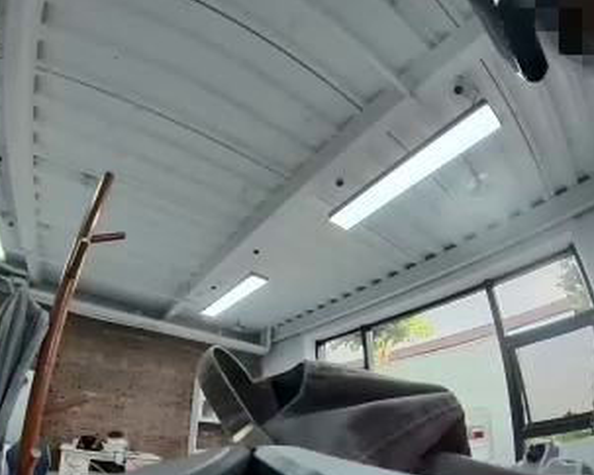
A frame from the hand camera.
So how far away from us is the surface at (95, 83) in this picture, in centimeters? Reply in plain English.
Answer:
From the lens, the surface at (95, 83) is about 151.7 cm away.
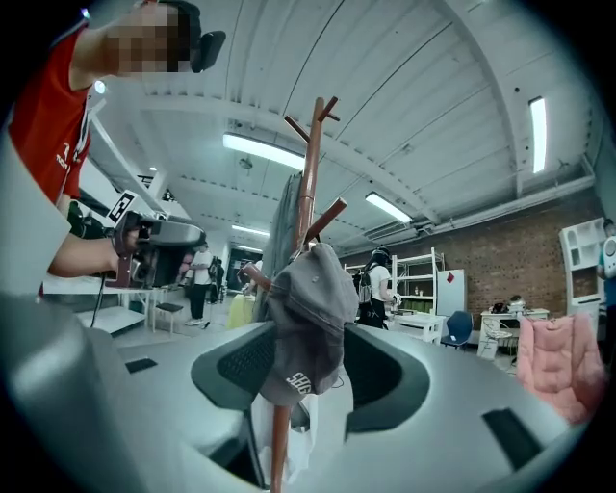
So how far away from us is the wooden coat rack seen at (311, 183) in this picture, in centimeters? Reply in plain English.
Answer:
From the lens, the wooden coat rack seen at (311, 183) is about 28.9 cm away.
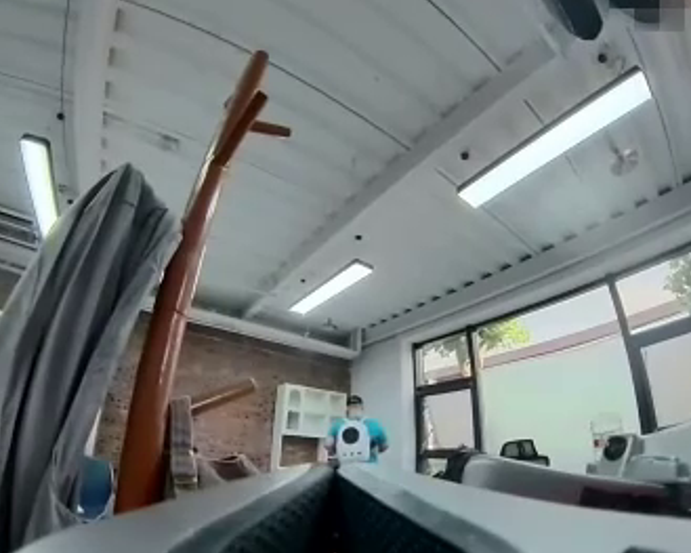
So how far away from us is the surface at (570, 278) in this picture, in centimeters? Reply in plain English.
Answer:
From the lens, the surface at (570, 278) is about 273.2 cm away.
